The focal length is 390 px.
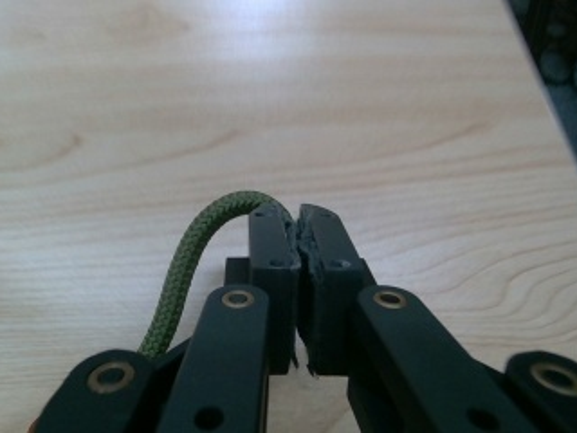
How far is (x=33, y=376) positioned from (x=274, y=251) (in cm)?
10.0

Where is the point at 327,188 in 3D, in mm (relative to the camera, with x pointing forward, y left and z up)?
(163, -16, 12)

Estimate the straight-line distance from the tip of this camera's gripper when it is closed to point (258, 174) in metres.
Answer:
0.056

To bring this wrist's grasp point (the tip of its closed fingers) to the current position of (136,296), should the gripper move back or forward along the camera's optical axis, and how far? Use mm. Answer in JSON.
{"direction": "forward", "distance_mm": 24}

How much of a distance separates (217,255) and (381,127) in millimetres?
94

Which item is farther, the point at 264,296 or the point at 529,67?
the point at 529,67

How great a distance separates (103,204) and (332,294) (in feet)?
0.355

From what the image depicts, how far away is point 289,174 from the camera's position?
164 millimetres

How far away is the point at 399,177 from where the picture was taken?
170mm

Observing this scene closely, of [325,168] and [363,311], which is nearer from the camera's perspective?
[363,311]

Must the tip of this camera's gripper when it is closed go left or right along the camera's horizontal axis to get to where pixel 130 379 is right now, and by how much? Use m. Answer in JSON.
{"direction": "left", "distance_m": 0.023}

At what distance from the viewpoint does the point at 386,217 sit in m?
0.162

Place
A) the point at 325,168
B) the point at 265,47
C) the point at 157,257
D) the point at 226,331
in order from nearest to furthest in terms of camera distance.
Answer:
the point at 226,331
the point at 157,257
the point at 325,168
the point at 265,47

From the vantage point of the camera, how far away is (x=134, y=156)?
0.157 m

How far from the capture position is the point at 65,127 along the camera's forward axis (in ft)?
0.520

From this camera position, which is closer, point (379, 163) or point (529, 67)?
point (379, 163)

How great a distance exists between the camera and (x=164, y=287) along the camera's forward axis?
0.393 feet

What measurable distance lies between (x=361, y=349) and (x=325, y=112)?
125 millimetres

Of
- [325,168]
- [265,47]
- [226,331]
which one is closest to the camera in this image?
[226,331]

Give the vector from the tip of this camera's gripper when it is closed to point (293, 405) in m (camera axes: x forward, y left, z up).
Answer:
(0.017, -0.001, -0.056)

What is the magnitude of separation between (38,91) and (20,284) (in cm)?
8.7

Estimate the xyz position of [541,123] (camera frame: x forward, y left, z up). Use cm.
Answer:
(19.1, -11.8, 4.3)

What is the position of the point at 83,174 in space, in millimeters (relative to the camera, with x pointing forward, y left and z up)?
(151, 82, 17)

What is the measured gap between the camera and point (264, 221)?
3.85 inches

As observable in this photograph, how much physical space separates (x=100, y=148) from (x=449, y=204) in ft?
0.482

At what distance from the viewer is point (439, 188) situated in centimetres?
17.0

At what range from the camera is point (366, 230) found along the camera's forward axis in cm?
15.8
